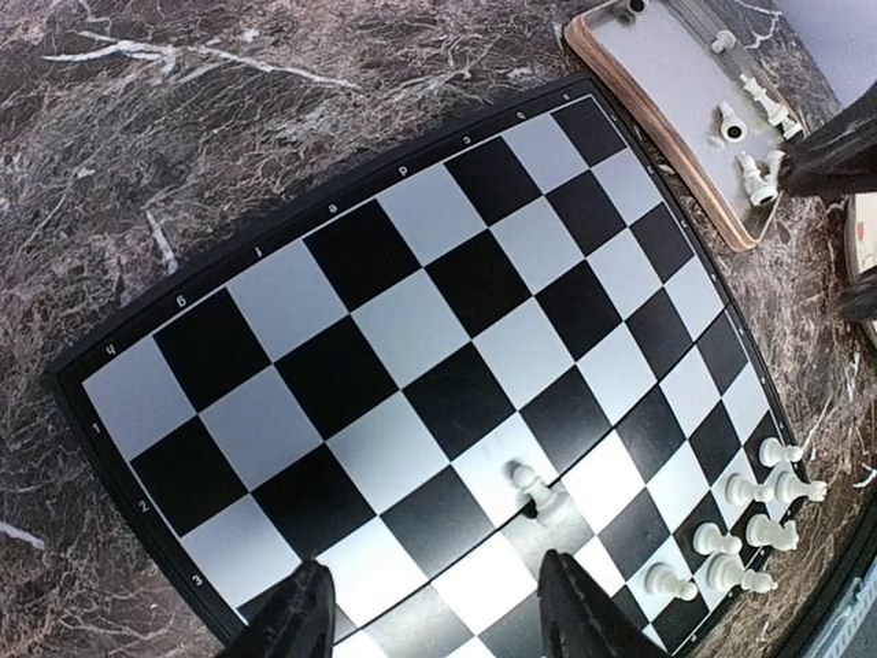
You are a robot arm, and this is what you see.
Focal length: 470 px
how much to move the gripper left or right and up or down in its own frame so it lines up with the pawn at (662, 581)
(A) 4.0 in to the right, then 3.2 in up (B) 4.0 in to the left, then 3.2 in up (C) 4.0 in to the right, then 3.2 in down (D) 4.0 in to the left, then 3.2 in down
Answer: C
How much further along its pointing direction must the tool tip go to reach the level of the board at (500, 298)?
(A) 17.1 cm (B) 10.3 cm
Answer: B
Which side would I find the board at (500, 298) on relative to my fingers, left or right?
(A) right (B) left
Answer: A
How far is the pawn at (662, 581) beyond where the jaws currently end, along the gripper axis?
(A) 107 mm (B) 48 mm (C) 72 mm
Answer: B
